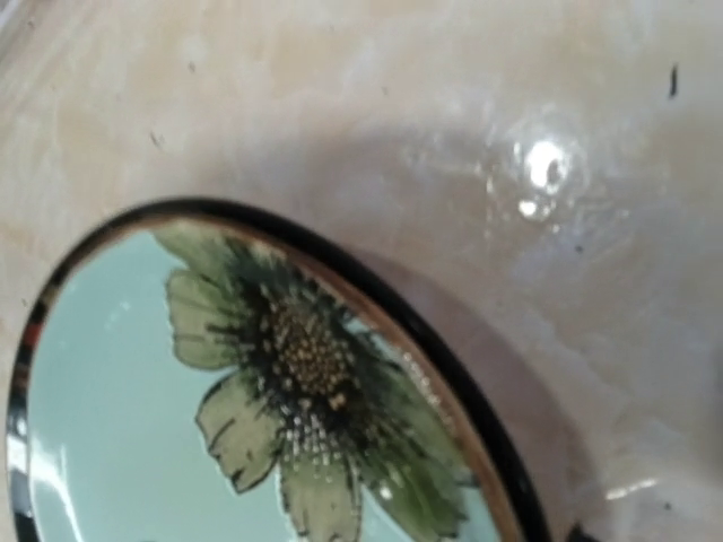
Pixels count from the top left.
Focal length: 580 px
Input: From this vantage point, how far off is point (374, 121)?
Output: ~17.2 cm
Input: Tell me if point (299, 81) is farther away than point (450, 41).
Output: Yes
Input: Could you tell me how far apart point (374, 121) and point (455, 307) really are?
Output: ~6.1 cm
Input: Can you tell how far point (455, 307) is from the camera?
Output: ~16.0 cm
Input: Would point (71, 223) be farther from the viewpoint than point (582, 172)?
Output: Yes
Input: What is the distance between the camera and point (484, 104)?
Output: ~15.5 cm
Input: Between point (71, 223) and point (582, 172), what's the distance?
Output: ~21.4 cm
